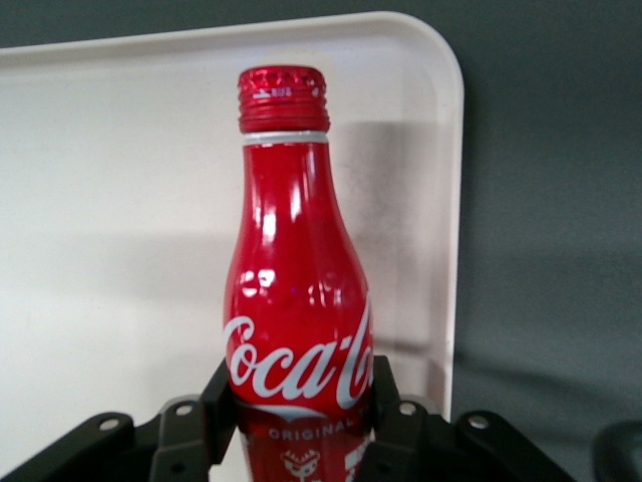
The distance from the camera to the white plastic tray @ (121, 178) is 210mm.
